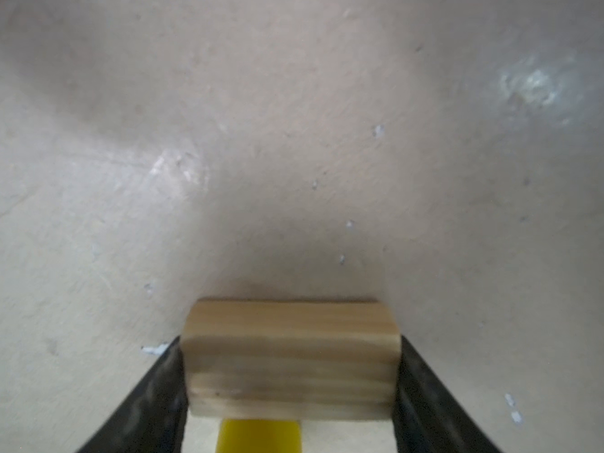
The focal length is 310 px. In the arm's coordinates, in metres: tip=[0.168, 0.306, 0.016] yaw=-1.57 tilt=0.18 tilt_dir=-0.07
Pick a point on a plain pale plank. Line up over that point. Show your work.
Plain pale plank: pixel (278, 360)
Going straight down, the gripper lands at: (285, 358)
Error right in the image ~ -0.002 m
Error up in the image ~ 0.007 m
Image right, in the arm's axes = (cos(yaw), sin(yaw)) = (cos(-1.57), sin(-1.57)) = (0.001, -1.000)
Image up, in the arm's axes = (-sin(yaw), cos(yaw)) = (1.000, 0.001)
Move = error right * image right + error up * image up = -0.002 * (0.001, -1.000) + 0.007 * (1.000, 0.001) = (0.007, 0.002) m
New position = tip + move = (0.168, 0.306) + (0.007, 0.002) = (0.175, 0.308) m
Length of the move = sqrt(0.007**2 + 0.002**2) = 0.007 m
Lined up before moving (within 0.02 m)? 0.007 < 0.02, so yes
